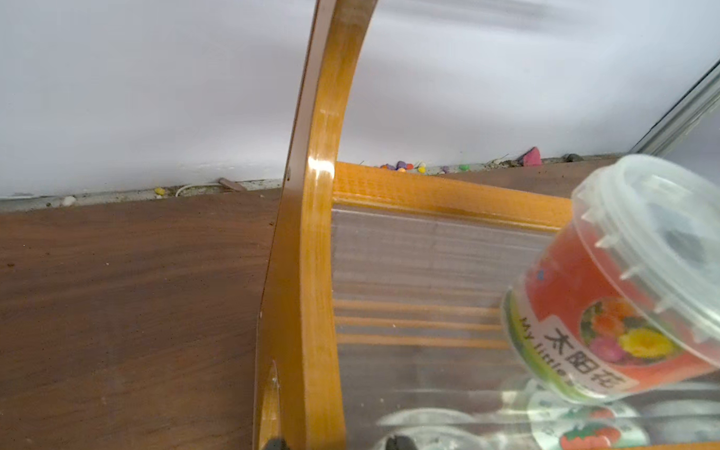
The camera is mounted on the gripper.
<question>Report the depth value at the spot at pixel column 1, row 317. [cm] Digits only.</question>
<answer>22.0</answer>
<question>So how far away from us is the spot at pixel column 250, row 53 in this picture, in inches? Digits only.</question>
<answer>12.3</answer>
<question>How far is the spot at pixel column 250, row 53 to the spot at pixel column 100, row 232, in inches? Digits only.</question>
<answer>7.5</answer>
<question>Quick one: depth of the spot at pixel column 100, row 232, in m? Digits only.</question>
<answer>0.281</answer>
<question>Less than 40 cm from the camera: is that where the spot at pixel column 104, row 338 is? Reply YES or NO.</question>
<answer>YES</answer>
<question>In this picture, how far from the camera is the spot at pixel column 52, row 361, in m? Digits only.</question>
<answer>0.214</answer>
